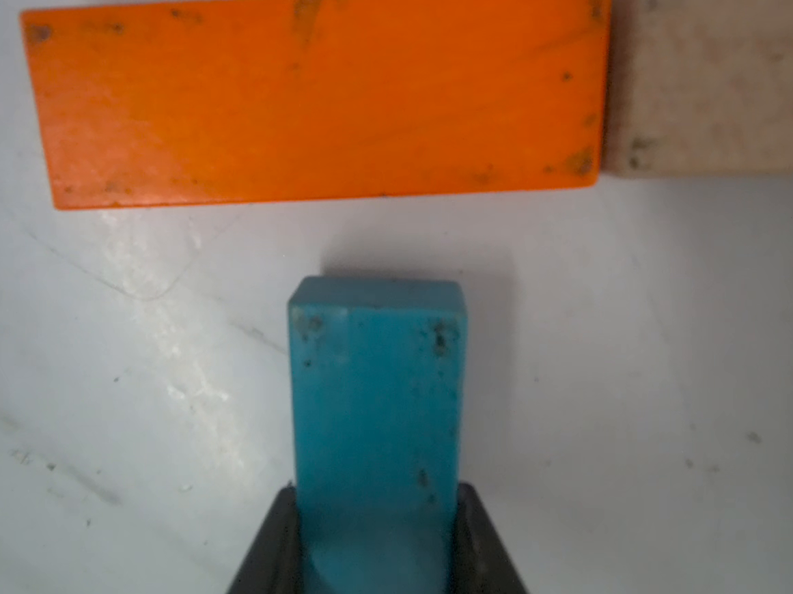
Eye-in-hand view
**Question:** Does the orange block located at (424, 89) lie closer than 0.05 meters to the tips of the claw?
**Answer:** no

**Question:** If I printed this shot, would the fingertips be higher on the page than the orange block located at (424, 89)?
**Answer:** no

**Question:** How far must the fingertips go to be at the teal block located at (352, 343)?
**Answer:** 0.045 meters

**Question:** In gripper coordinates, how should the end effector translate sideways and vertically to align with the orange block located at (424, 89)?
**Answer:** 0.007 meters to the right, then 0.078 meters up

